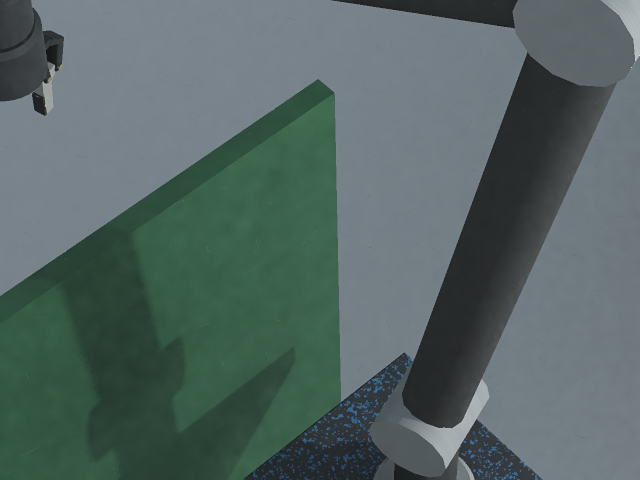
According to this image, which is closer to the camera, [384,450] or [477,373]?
[477,373]

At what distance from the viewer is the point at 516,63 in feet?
8.477

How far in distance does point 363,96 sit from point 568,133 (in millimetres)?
1677

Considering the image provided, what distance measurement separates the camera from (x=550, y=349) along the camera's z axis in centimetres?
227.4

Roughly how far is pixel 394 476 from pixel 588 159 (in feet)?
4.018

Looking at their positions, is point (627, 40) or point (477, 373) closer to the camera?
point (627, 40)

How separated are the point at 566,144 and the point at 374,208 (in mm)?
1531

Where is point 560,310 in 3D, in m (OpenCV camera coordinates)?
(0.342, 0.100, 2.311)

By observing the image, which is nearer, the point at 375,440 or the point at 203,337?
the point at 375,440

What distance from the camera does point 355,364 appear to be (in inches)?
89.22

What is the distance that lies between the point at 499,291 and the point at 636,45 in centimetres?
28.1

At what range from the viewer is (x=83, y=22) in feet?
8.711

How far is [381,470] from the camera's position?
4.475ft

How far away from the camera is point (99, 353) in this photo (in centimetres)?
130.9

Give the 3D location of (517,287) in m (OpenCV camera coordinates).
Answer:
(0.126, 0.030, 1.039)

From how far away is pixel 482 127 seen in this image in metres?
2.509

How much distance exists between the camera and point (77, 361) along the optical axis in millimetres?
1293

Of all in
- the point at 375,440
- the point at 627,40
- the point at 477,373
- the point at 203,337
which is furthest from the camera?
the point at 203,337

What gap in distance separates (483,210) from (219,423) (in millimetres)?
627

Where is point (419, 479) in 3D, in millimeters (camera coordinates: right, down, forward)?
(79, 190, 1288)

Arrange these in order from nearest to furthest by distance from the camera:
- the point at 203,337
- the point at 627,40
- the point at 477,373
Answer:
the point at 627,40
the point at 477,373
the point at 203,337

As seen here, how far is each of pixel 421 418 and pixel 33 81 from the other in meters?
0.379

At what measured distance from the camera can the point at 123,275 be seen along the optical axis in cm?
126.0
